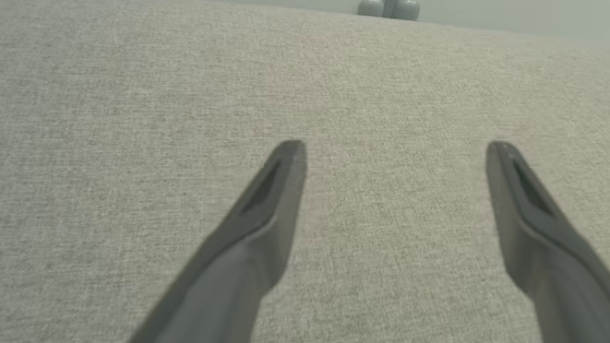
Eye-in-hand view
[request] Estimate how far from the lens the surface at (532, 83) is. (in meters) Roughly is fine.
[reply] 0.31 m.
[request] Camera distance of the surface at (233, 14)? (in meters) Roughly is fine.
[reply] 0.31 m.
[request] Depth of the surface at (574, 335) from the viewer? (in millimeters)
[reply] 66 mm.
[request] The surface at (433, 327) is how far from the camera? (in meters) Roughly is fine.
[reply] 0.17 m.
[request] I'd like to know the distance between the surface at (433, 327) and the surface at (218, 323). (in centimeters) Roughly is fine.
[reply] 12 cm.
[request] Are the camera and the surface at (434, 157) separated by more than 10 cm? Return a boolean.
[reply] True
